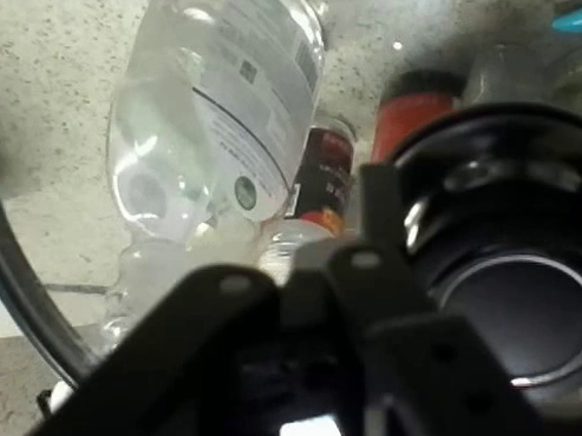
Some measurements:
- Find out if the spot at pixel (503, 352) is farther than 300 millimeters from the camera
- nope
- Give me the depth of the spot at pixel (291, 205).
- The spot at pixel (291, 205) sits 530 millimeters from the camera.
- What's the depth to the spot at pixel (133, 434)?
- The distance between the lens and the spot at pixel (133, 434) is 94 millimeters.
